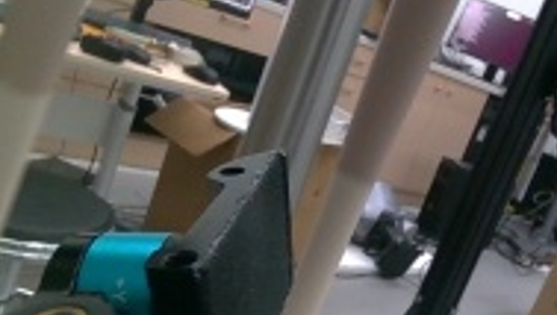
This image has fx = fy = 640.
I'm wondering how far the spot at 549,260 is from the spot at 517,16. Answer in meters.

It comes to 1.405 m.

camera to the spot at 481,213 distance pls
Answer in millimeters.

It's 1474 mm away.

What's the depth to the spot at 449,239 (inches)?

It's about 59.6 in away.

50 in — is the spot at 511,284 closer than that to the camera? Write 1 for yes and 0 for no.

0

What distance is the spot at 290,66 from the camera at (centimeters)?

Somewhere near 15.9 cm.

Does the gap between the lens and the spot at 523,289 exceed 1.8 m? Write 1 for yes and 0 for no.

1

